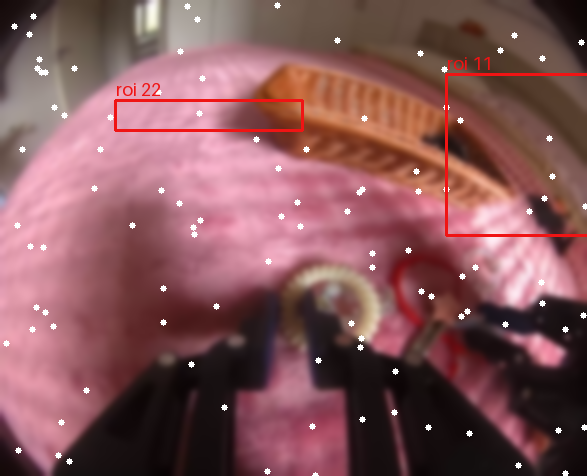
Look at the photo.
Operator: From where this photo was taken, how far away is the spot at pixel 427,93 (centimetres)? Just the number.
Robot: 62.6
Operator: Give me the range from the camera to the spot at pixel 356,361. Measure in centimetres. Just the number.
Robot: 6.4
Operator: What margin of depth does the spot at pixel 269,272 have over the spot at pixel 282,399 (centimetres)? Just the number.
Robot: 4.0
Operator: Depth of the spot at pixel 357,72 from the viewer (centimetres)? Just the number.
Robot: 60.6
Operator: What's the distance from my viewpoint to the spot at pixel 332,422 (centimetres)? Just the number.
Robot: 8.2
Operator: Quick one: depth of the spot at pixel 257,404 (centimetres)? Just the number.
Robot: 8.4
